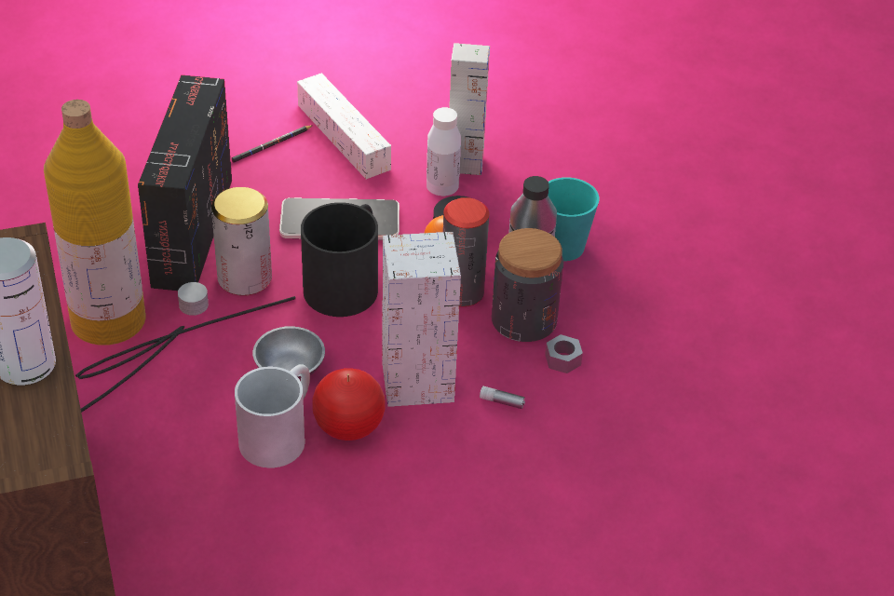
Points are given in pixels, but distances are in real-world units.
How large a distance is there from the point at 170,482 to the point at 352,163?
0.57 meters

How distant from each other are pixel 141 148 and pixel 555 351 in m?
0.65

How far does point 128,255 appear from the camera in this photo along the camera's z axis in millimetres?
1857

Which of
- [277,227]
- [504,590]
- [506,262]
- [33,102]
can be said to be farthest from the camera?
[33,102]

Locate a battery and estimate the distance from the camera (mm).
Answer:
(502, 397), 1865 mm

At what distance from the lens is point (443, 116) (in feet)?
6.79

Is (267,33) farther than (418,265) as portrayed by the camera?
Yes

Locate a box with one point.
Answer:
(470, 101)

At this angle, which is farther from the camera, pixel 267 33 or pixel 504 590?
pixel 267 33

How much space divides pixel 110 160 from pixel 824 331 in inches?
33.87

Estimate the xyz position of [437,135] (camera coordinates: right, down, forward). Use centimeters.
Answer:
(-1.2, -20.5, 207.8)

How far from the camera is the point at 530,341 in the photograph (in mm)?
1939

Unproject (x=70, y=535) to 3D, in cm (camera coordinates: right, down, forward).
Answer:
(-32.4, 20.4, 142.0)

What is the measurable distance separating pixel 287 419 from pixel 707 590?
473 mm

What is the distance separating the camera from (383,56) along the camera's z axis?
2356 millimetres

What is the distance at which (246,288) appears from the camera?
1.98 metres

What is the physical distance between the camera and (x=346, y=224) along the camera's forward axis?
1983 mm

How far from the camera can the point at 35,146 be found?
218.3 centimetres

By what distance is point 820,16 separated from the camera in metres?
2.47
